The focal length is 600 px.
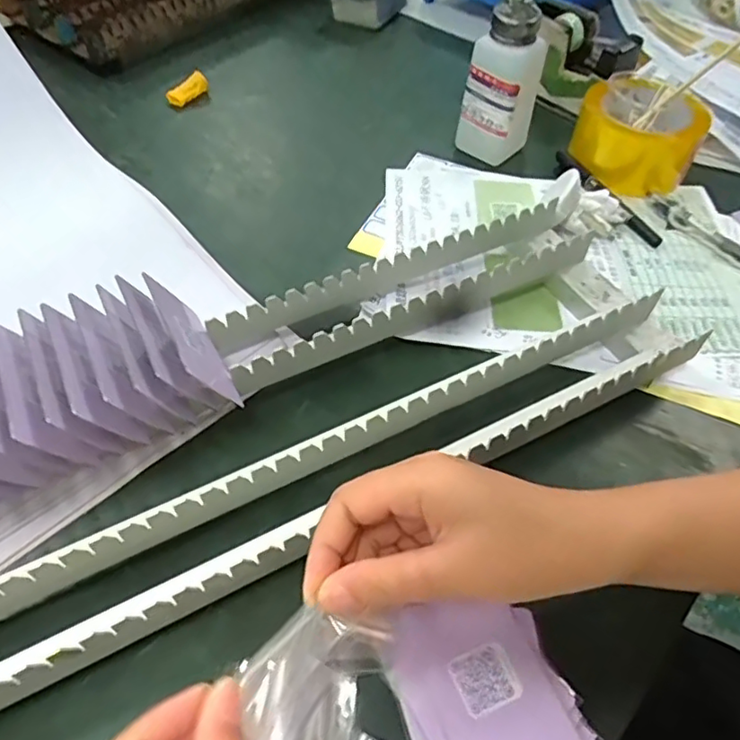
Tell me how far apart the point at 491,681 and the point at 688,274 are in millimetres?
359

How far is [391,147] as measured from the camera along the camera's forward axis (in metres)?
0.569

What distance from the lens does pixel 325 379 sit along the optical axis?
40.8 centimetres

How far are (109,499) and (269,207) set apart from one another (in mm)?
275

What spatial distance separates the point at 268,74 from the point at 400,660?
0.604 m

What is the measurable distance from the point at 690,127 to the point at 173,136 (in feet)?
1.539

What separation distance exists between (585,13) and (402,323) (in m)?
0.413

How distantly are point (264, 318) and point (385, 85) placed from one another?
36.1 cm

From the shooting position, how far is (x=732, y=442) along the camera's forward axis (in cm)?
39.3

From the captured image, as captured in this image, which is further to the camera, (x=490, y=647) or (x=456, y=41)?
(x=456, y=41)

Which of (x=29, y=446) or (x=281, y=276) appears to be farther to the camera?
(x=281, y=276)

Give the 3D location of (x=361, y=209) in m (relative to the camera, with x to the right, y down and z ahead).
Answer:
(-0.007, -0.139, 0.521)

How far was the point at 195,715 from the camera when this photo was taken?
0.212 m

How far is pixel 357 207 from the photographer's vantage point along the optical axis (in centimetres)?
52.5

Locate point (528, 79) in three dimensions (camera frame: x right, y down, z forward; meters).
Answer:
(0.136, -0.249, 0.515)

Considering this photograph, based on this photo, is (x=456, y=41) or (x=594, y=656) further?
(x=456, y=41)

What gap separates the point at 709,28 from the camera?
0.722 meters

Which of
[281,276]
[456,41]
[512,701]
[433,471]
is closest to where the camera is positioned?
[433,471]

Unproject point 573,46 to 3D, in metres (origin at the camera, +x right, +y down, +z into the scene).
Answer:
(0.202, -0.321, 0.596)

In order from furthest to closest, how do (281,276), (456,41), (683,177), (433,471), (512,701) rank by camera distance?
1. (456,41)
2. (683,177)
3. (281,276)
4. (512,701)
5. (433,471)

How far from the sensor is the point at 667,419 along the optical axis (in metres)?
0.400

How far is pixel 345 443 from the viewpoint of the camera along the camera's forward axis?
1.109 feet

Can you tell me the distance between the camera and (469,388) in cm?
36.3
